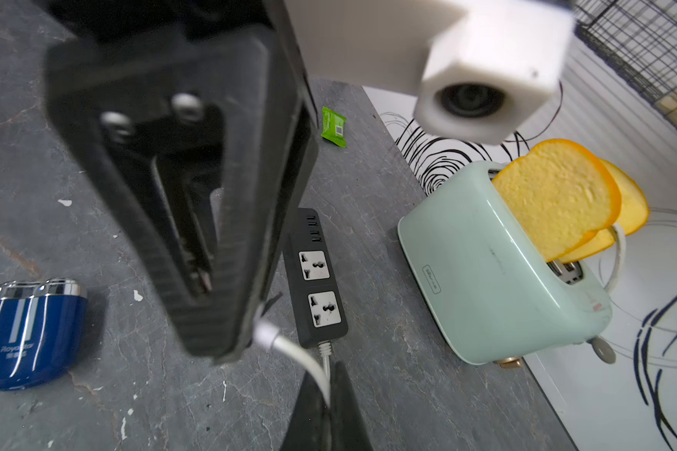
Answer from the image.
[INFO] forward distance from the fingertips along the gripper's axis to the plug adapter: 185 mm
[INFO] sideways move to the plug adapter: 19 mm left
